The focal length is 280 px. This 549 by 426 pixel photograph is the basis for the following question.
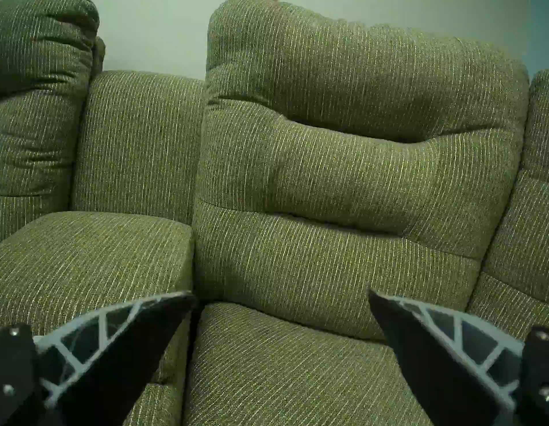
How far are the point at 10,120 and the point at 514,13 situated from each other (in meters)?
1.81

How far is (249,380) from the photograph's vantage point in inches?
15.33

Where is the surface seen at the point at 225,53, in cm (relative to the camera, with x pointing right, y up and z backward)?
(-10.5, 34.4, -58.2)

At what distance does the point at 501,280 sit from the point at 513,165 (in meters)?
0.22

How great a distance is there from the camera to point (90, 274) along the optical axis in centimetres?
34.1

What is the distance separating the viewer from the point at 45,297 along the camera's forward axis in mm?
290

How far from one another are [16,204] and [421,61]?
857 millimetres

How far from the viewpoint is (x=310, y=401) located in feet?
1.21

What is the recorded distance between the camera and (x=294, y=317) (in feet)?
1.81

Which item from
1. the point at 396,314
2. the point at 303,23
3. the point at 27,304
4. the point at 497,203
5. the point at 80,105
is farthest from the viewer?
the point at 80,105

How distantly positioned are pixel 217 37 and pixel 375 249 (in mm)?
564

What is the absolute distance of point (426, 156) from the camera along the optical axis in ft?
1.68

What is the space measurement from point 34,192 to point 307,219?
1.898 feet

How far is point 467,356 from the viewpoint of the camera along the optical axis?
0.200 feet

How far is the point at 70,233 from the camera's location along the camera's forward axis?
427 mm

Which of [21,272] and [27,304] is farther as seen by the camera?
[21,272]

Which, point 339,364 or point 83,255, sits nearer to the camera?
point 83,255

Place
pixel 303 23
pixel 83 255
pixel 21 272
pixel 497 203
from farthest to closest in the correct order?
pixel 303 23 → pixel 497 203 → pixel 83 255 → pixel 21 272

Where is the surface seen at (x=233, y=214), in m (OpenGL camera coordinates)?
(-0.086, -0.002, -0.585)

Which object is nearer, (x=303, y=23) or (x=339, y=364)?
(x=339, y=364)

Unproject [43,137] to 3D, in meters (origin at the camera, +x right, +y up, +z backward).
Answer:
(-0.483, 0.159, -0.522)

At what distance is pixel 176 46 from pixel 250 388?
0.97 meters

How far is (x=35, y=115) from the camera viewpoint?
19.97 inches
